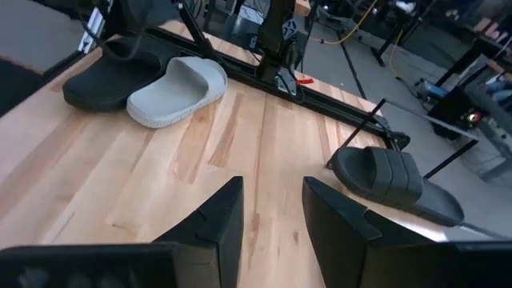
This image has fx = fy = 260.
1. Which way, right or left in the image, would the light grey slide at [190, 86] be shoved if the dark slide at [376, 170] were pushed straight into it?
Left
2. To move the view from the light grey slide at [190, 86] over to the dark slide at [376, 170], should the camera pan right or left?
Right
